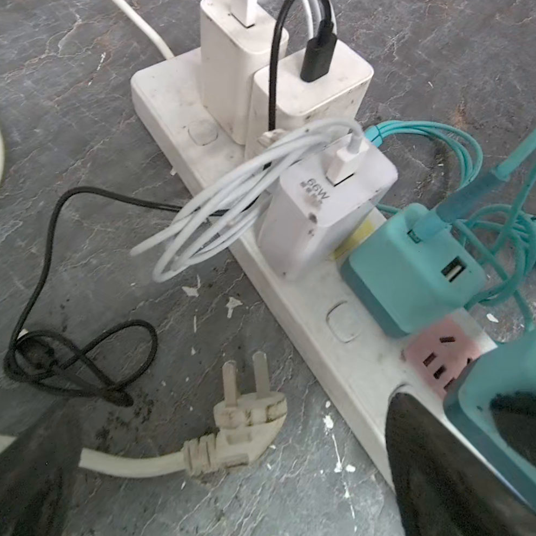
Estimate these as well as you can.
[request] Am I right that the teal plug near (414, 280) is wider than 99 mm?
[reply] No
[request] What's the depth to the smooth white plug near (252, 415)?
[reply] 165 mm
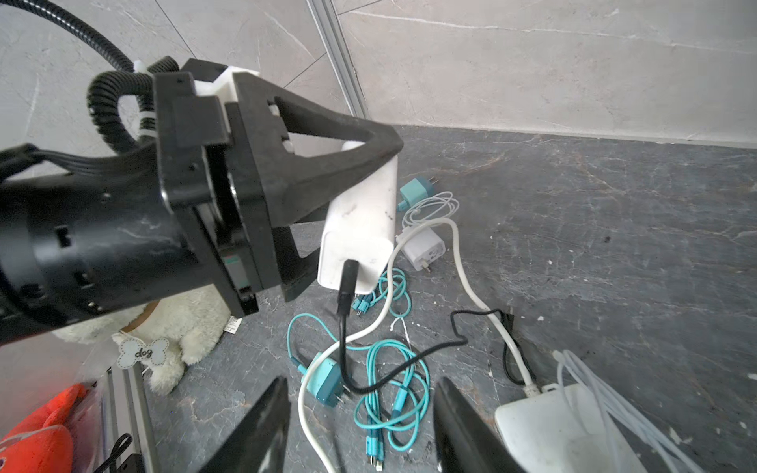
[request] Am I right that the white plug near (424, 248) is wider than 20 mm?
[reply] Yes
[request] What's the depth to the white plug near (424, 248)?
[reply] 360 mm
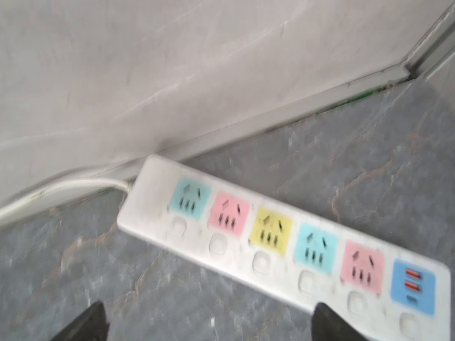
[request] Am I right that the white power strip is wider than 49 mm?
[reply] Yes
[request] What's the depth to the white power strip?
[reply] 195 mm
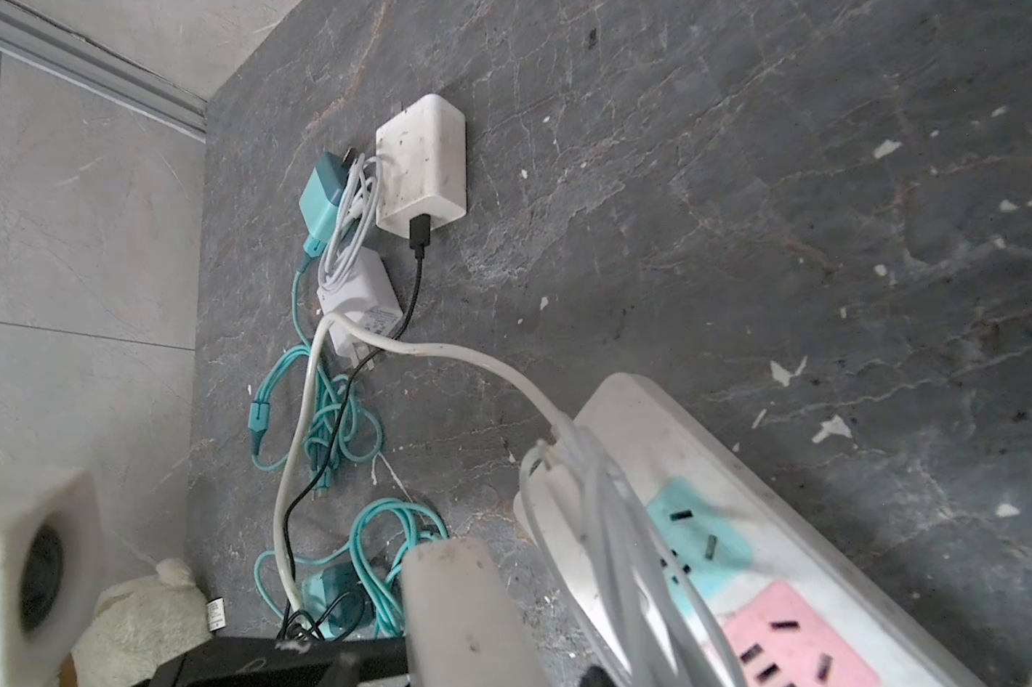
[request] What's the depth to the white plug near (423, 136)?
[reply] 274 mm
